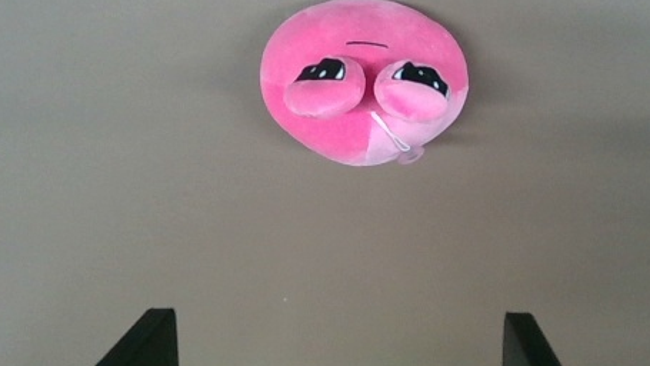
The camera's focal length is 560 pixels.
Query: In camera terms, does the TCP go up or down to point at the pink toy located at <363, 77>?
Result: Up from the camera's view.
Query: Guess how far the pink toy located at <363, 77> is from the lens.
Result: The pink toy located at <363, 77> sits about 418 millimetres away.
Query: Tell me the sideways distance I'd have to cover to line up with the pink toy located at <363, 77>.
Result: Something like 1 millimetre right.
